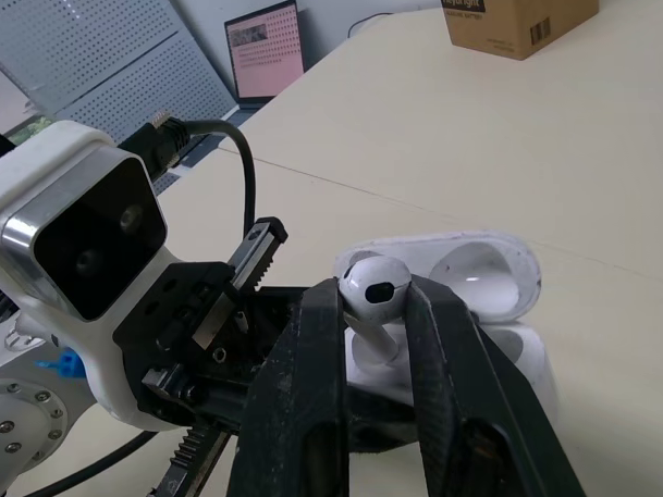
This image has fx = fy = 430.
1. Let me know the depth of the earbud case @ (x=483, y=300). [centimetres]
~10.1 centimetres.
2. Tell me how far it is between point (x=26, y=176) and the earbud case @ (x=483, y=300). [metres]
~0.121 metres.
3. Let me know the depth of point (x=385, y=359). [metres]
~0.104 metres.
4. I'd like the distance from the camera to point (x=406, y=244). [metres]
~0.106 metres.
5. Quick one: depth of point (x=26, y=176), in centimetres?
~11.0 centimetres.
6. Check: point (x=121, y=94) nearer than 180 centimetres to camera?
Yes.
